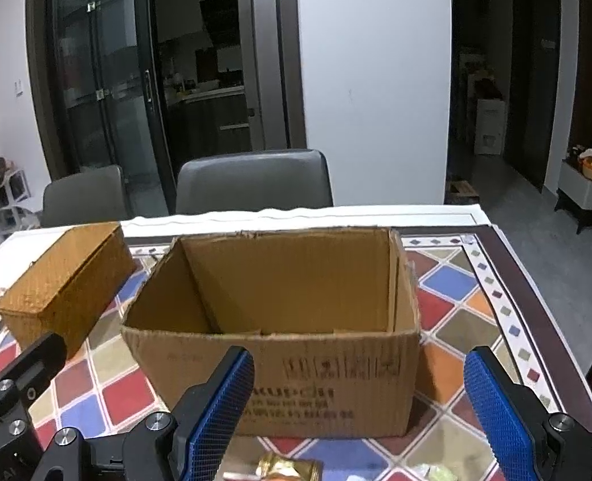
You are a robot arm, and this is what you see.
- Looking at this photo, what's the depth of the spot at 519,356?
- 33.3 cm
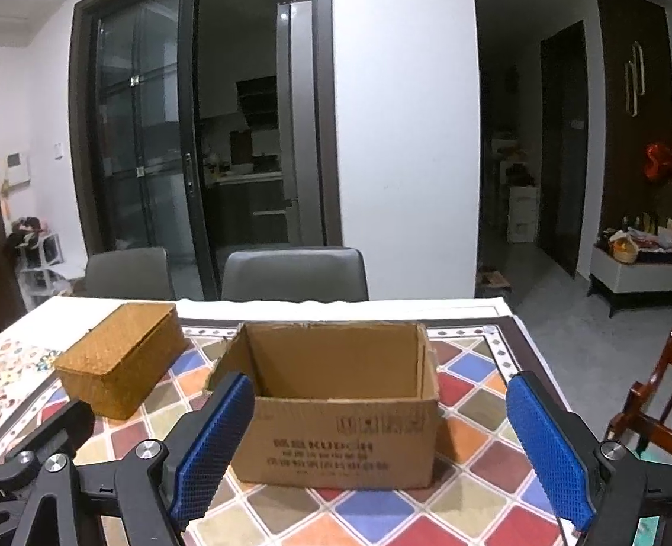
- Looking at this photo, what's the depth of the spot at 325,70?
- 132.1 cm
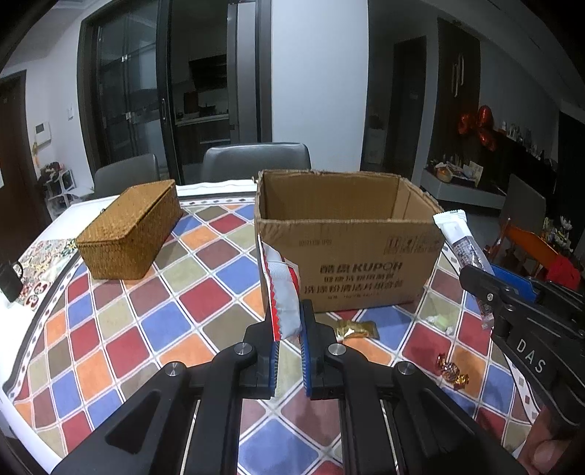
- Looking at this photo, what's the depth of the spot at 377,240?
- 22.3 cm
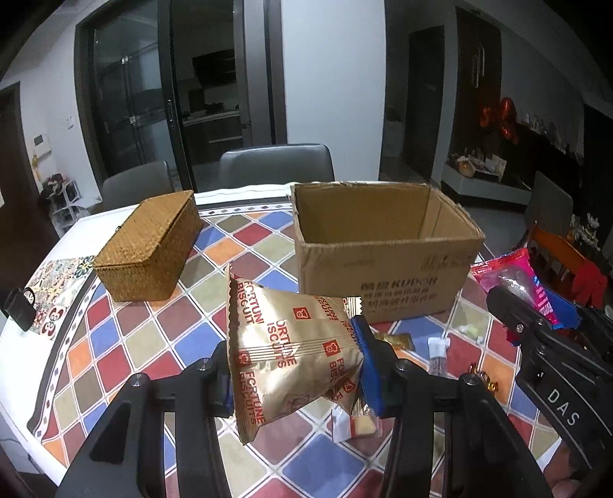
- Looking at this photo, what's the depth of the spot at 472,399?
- 5.1 cm
